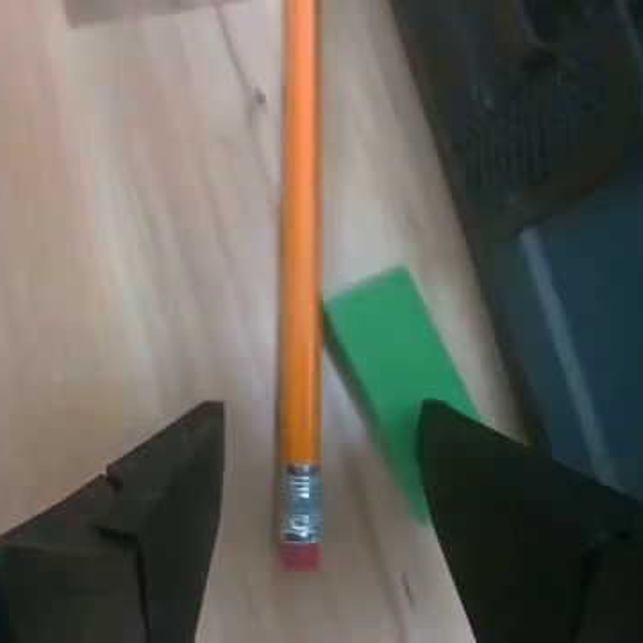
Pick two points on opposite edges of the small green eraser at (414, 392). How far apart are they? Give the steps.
Real size ≈ 2.1 cm
Opposite edges: (363, 417), (458, 372)
Apparent size = √((458 - 363)² + (417 - 372)²) = 105 px
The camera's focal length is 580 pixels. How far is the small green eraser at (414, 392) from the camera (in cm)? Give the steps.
Depth = focal length · real size / apparent size = 580 · 2.1 / 105 = 11.6 cm
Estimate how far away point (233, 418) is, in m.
0.114
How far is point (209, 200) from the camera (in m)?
0.120
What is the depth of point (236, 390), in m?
0.115
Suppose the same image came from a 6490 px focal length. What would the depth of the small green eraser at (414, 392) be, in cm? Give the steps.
Depth = focal length · real size / apparent size = 6490 · 2.1 / 105 = 129.8 cm
